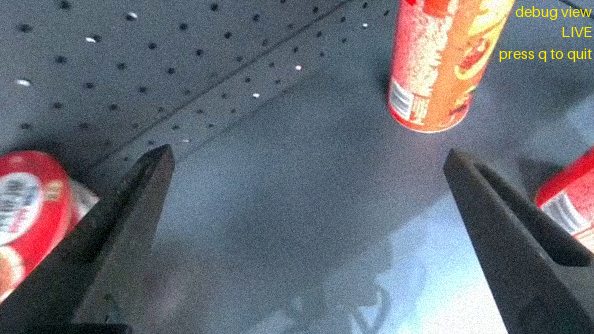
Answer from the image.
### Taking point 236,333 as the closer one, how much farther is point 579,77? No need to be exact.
65mm

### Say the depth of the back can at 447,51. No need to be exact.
213mm

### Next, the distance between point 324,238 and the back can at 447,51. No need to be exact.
152mm

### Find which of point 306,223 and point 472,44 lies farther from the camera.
point 306,223

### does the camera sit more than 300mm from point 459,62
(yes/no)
no

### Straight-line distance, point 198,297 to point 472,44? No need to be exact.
253mm

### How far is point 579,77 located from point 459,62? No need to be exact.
171mm

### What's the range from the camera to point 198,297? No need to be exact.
262mm

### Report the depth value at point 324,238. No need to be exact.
269mm

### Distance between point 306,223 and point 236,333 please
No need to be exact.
96mm

